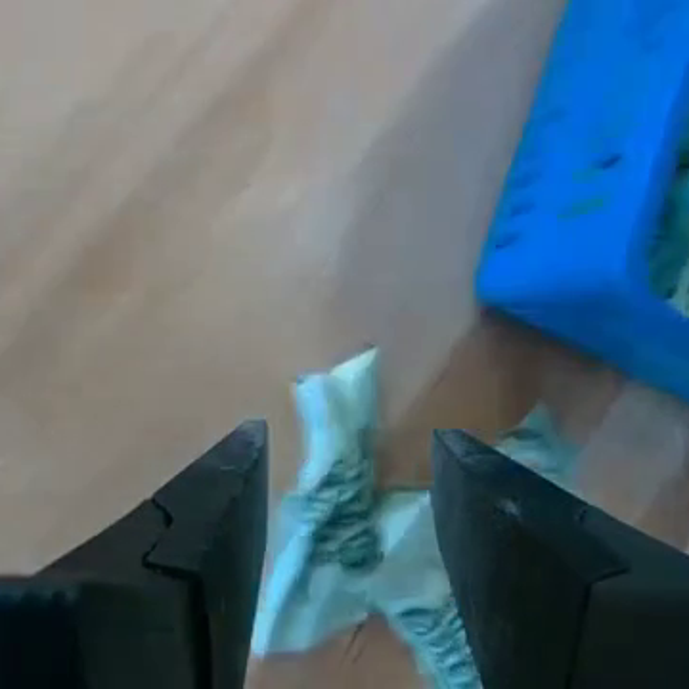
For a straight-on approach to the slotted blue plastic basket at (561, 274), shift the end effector 32 mm right and 33 mm up.
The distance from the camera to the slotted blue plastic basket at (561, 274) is 99 mm.
